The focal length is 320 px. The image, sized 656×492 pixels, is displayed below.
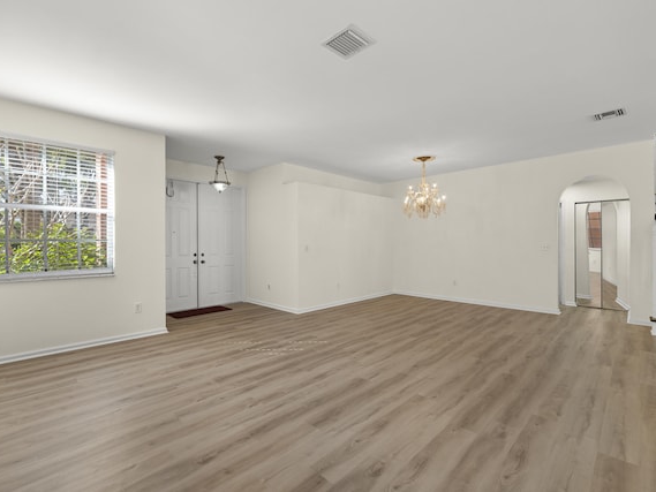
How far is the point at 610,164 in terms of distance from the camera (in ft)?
17.9

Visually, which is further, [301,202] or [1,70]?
[301,202]

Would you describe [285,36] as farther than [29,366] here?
No

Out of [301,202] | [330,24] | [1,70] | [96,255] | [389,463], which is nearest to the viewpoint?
[389,463]

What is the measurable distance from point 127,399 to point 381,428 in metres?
2.13

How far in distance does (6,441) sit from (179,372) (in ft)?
4.30

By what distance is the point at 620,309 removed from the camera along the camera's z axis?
617 cm

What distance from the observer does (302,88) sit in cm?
326

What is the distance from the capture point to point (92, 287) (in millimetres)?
3924

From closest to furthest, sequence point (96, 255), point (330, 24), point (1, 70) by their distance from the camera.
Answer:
point (330, 24) → point (1, 70) → point (96, 255)

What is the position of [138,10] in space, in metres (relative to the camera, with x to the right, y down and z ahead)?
(-1.29, -1.61, 2.11)

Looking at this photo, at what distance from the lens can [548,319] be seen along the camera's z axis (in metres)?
5.51

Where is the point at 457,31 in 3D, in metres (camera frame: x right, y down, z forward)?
(0.97, -1.62, 2.42)

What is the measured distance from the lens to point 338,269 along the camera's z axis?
6.72 metres

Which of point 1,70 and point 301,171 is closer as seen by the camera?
point 1,70

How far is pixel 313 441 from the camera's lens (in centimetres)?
211

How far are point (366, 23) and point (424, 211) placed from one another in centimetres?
412

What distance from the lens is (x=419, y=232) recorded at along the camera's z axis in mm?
7800

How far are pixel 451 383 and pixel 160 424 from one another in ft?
8.23

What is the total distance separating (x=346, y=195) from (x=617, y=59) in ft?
15.1

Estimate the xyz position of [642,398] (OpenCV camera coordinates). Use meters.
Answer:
(2.68, 1.30, 2.80)

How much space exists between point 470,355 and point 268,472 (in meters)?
2.82

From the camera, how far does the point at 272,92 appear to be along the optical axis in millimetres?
3347
